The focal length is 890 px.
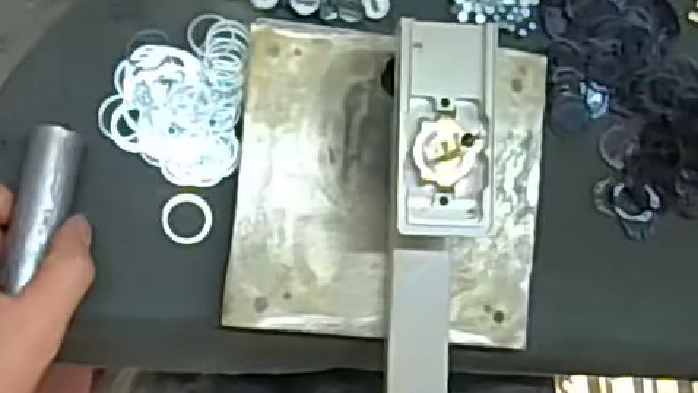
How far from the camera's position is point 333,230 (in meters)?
0.430

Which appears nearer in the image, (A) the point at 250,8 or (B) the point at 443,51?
(B) the point at 443,51

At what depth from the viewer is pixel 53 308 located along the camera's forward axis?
37.3 centimetres

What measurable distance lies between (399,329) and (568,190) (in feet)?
0.406

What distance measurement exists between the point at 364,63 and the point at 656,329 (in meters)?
0.217

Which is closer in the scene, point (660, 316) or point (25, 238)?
point (25, 238)

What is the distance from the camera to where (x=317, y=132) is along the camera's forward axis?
0.430 m

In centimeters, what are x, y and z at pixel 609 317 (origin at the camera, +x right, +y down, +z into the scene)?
(14.1, 6.5, 48.1)

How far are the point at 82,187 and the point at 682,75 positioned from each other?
31.5 centimetres

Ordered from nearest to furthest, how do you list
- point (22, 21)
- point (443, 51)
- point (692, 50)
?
point (443, 51) < point (22, 21) < point (692, 50)

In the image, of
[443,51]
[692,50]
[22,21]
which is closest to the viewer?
[443,51]

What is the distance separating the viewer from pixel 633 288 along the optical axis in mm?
483

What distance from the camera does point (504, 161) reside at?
444 mm

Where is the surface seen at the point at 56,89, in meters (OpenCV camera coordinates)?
(-0.146, -0.053, 0.439)

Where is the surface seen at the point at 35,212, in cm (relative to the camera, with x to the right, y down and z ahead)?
(-14.4, 0.7, 40.4)

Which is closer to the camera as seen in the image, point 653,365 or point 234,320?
point 234,320

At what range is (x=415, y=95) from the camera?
0.388m

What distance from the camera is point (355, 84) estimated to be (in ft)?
1.424

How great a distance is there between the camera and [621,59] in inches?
18.49

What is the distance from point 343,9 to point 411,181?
114 mm

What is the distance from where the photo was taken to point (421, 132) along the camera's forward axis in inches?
15.22

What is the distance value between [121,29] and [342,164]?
0.132 metres

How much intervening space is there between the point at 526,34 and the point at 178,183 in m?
0.196
